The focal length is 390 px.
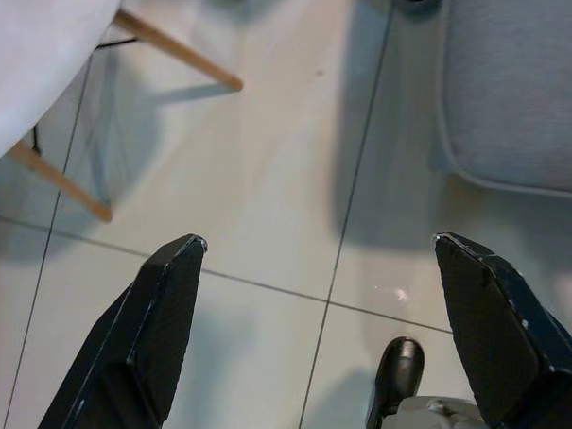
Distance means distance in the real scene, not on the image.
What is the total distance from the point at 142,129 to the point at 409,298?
0.627 meters

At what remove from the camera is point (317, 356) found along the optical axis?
71.3 cm

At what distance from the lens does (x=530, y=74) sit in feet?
1.017

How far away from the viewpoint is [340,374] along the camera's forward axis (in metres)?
0.703

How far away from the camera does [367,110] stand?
0.727 meters

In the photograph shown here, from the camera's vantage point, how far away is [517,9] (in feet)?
1.036

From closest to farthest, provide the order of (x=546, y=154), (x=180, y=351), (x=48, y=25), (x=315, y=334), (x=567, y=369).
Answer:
(x=567, y=369)
(x=180, y=351)
(x=546, y=154)
(x=48, y=25)
(x=315, y=334)

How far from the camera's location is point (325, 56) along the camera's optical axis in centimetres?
74.7

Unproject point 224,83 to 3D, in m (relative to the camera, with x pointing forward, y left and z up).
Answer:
(0.744, 0.118, 0.252)

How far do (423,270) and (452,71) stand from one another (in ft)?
1.341

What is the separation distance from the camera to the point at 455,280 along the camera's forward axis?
0.323 ft

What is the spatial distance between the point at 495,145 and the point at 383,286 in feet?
1.352

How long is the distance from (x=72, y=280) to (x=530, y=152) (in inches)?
33.81

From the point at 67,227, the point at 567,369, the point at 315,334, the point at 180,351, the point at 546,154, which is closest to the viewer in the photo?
the point at 567,369

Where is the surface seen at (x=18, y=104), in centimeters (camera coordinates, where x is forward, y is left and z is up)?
(38.8, 26.7, 11.0)

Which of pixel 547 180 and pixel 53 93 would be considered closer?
pixel 547 180

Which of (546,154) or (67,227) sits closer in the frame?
(546,154)

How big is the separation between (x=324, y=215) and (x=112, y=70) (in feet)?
1.814

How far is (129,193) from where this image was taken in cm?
80.8

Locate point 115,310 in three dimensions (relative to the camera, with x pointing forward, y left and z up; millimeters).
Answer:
(78, 34, -19)

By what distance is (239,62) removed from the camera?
777 mm

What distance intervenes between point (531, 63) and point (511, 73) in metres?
0.016
